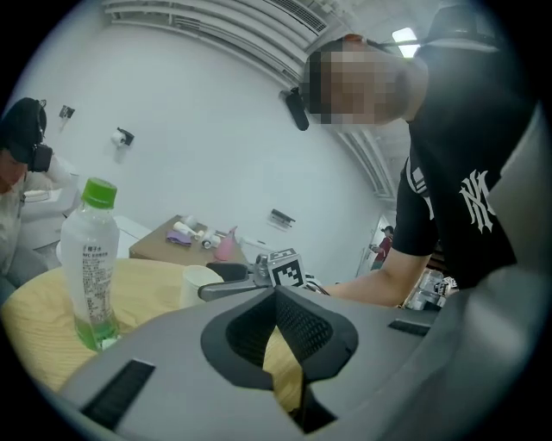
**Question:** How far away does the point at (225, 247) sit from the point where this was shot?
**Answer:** 663 mm

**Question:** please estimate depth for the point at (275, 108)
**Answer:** 1164 mm

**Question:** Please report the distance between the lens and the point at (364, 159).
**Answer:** 1808 mm

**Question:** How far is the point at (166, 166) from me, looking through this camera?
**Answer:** 852 mm

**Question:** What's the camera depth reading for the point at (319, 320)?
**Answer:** 63 mm

